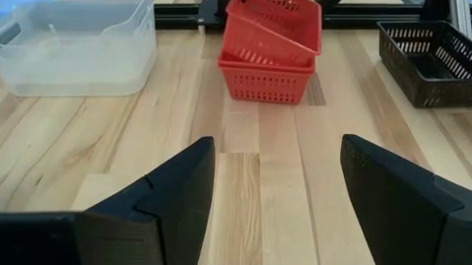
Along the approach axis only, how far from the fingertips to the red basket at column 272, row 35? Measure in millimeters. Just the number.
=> 254
